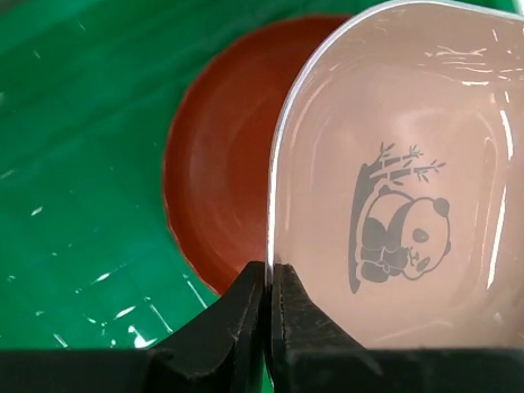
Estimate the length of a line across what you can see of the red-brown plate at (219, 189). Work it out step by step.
Real size ~ 13.3 cm
Edges: (191, 266), (276, 22)
Size in pixels = sqrt((276 - 191)**2 + (266 - 22)**2) = 258 px
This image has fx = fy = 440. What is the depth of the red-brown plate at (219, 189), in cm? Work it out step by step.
Distance from the camera = focal length * real size / size in pixels = 440 * 13.3 / 258 = 22.7 cm
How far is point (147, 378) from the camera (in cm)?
3.7
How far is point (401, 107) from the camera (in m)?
0.186
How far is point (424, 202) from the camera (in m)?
0.197
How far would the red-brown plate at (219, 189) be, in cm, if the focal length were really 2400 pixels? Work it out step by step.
Distance from the camera = focal length * real size / size in pixels = 2400 * 13.3 / 258 = 123.7 cm
